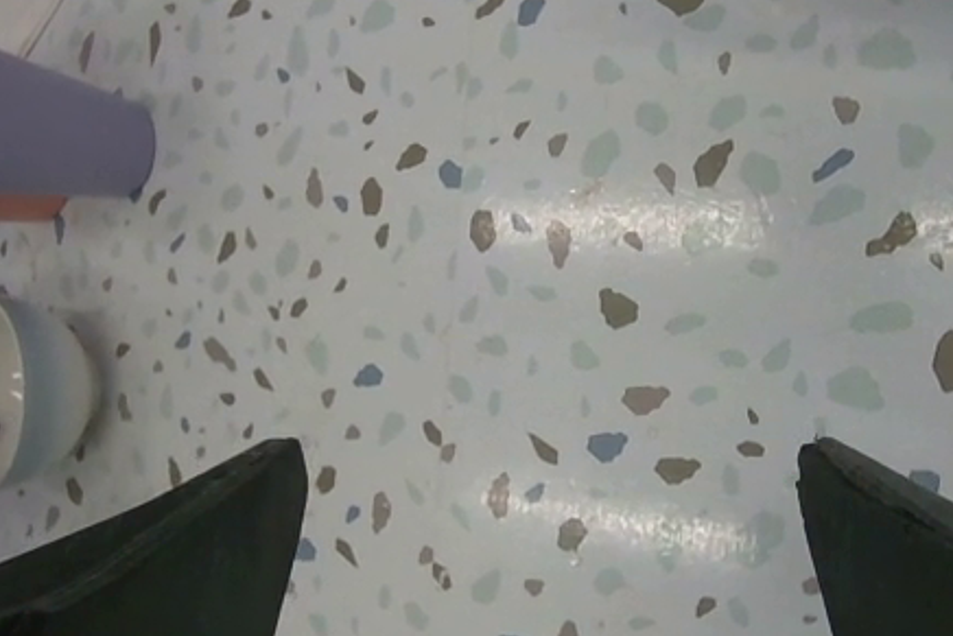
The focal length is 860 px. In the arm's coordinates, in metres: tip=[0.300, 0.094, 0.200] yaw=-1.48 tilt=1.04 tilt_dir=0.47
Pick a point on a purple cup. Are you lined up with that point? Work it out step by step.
Purple cup: at (3, 130)
Where the gripper would land if lowered vertically: (829, 420)
Gap right in the picture ≈ -0.384 m
Gap up in the picture ≈ 0.143 m
Picture right, in the arm's axes = (cos(yaw), sin(yaw)) = (cos(-1.48), sin(-1.48)) = (0.091, -0.996)
Picture up, in the arm's axes = (-sin(yaw), cos(yaw)) = (0.996, 0.091)
Move = gap right · picture right + gap up · picture up = -0.384 · (0.091, -0.996) + 0.143 · (0.996, 0.091) = (0.107, 0.395) m
Target = tip + move = (0.300, 0.094) + (0.107, 0.395) = (0.407, 0.489) m
Distance to move = √(0.107² + 0.395²) = 0.409 m
Lined up (within 0.02 m)? 0.409 ≥ 0.02, so no
